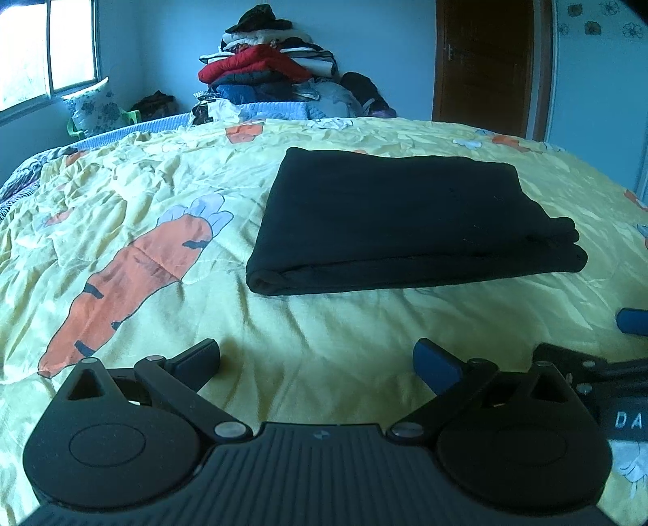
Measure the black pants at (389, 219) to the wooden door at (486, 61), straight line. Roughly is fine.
254 cm

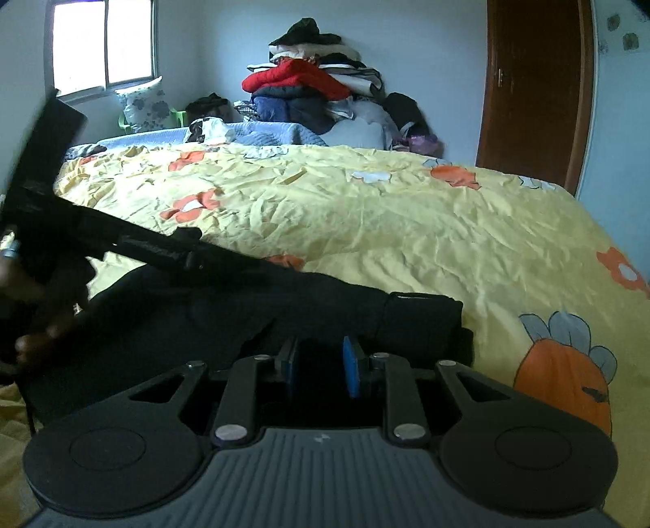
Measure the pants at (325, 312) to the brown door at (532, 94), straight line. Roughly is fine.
242 cm

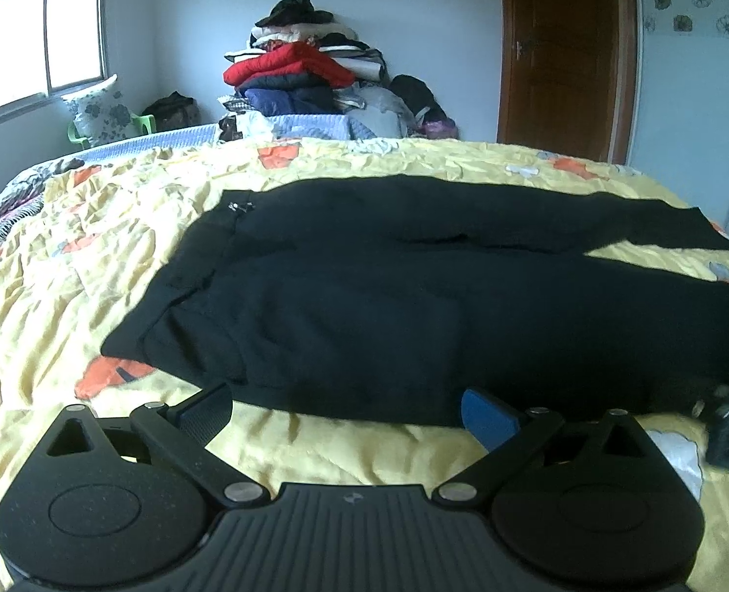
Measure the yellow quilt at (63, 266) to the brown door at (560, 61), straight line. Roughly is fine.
272 cm

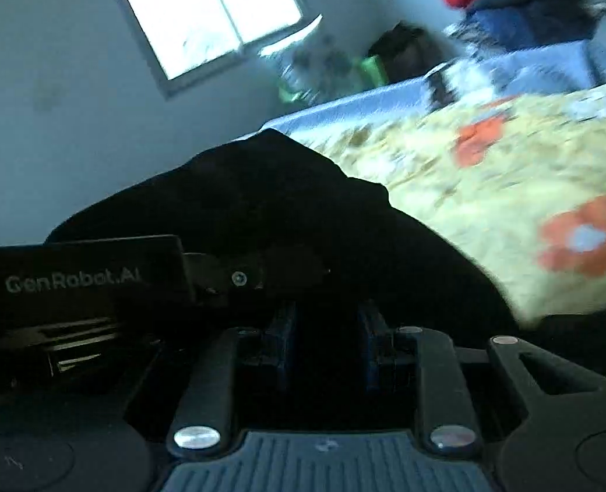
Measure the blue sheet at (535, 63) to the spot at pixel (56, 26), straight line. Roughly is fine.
210 cm

